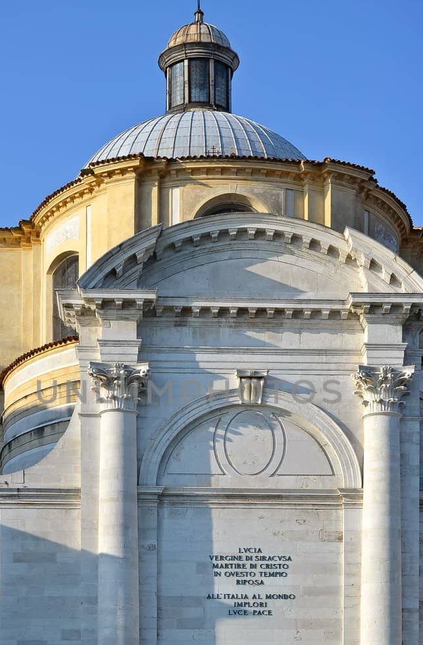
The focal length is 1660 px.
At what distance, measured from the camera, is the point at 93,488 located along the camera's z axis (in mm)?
31027

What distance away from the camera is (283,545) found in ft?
102

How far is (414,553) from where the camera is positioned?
31318 mm

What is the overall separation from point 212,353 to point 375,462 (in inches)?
147

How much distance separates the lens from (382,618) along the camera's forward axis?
3048 centimetres

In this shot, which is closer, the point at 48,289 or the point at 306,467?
the point at 306,467

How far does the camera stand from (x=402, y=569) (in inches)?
1227

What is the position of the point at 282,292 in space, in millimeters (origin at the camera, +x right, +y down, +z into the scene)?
(1368, -574, 32135)

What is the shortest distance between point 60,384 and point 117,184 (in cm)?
496

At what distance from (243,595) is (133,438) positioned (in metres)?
3.61

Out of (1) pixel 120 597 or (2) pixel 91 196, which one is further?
(2) pixel 91 196

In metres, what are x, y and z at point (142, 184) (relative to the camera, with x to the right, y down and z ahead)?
(-1.55, -3.11, 37.45)

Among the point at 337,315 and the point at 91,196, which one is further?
the point at 91,196

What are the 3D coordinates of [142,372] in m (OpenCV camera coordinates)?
(-1.29, 0.93, 31.05)

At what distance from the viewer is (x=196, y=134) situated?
1581 inches

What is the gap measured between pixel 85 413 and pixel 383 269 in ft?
20.9

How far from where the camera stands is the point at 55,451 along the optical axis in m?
31.7

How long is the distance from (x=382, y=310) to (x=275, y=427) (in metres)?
3.05

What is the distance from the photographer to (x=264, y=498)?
1231 inches

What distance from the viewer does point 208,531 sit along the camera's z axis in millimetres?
31152

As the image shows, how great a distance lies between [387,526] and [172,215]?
9.91 m
